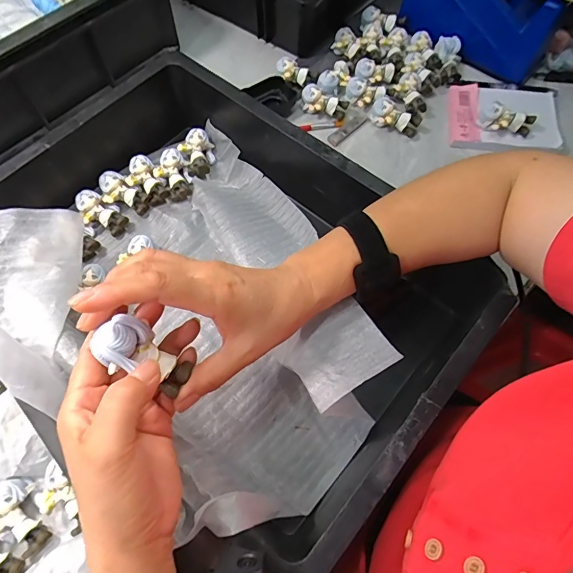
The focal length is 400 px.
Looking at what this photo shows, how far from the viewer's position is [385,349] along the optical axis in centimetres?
29.8

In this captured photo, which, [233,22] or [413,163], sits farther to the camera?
[233,22]

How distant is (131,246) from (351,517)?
1.087 ft

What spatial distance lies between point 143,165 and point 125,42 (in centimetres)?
17.8

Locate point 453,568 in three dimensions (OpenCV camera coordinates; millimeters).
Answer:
(94, 159, 222)

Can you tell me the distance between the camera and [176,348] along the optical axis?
26.7 centimetres

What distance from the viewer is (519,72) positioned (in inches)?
21.73

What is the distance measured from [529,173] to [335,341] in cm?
19.3

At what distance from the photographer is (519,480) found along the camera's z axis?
0.736ft

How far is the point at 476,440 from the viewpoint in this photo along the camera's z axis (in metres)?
0.254

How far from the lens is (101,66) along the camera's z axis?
20.07 inches

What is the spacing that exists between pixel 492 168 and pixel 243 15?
0.457 metres

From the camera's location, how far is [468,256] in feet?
1.086

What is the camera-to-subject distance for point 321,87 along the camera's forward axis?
0.540 m

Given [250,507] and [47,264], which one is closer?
[250,507]

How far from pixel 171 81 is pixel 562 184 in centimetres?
40.9

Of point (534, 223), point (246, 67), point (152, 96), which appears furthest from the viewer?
point (246, 67)

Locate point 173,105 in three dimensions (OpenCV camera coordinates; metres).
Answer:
(-0.139, -0.221, 0.490)

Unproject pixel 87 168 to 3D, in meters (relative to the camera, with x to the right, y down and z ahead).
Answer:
(-0.241, -0.142, 0.479)

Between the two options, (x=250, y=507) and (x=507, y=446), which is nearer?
(x=507, y=446)

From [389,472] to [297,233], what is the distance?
0.764ft

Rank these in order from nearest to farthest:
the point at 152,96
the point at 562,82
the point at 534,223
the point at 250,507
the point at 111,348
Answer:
1. the point at 111,348
2. the point at 250,507
3. the point at 534,223
4. the point at 152,96
5. the point at 562,82

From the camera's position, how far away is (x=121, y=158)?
1.654 ft
